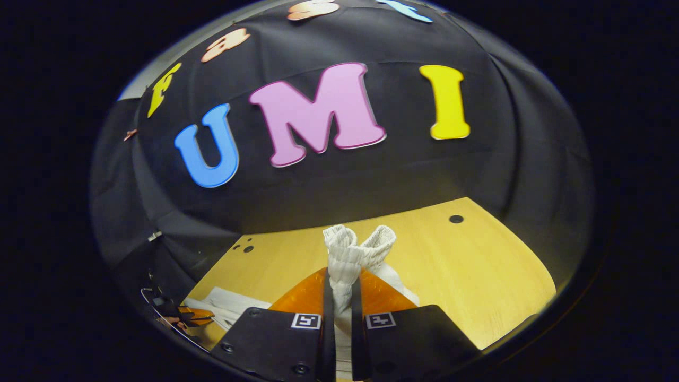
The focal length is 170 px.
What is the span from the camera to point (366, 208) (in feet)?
2.090

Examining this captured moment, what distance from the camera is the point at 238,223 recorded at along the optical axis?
0.680m

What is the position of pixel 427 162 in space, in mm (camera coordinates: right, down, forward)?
(303, -129, 530)

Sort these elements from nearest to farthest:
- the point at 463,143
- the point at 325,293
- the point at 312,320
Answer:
the point at 312,320
the point at 325,293
the point at 463,143

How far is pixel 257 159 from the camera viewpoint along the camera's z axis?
510 millimetres

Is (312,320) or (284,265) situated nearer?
(312,320)

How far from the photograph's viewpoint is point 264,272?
0.515 metres

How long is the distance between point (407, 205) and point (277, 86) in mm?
651

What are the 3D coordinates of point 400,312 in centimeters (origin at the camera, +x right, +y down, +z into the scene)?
(3.0, 6.6, 6.1)

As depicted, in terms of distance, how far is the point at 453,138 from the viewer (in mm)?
470

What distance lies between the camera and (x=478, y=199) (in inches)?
23.54

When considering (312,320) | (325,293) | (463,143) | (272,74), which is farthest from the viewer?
(463,143)

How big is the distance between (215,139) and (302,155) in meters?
0.333

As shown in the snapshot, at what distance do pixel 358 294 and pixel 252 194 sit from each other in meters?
0.619

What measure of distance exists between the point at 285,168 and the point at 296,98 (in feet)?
0.840

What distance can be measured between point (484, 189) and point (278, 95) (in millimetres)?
890

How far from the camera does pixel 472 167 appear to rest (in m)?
0.526

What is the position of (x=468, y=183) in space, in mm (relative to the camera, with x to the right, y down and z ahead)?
(539, -57, 567)

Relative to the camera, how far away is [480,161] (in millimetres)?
506

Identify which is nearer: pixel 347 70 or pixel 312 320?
pixel 312 320

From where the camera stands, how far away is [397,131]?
47.2 cm

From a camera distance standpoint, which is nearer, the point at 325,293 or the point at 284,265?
the point at 325,293

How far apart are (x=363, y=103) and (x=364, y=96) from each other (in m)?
0.026
